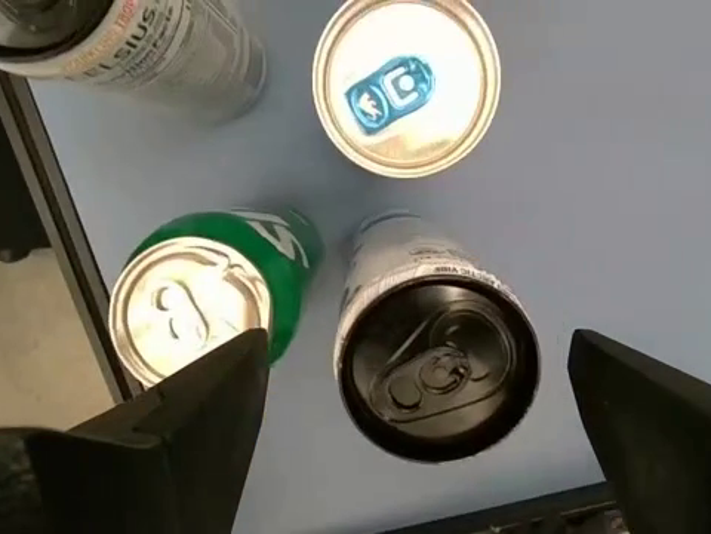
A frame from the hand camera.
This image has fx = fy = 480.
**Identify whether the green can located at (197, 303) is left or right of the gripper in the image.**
Going by the photo, left.

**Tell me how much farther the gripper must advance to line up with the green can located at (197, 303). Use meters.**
Something like 0.04 meters.

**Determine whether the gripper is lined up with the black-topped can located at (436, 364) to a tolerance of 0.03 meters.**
yep

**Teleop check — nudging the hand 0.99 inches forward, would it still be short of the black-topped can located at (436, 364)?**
nope

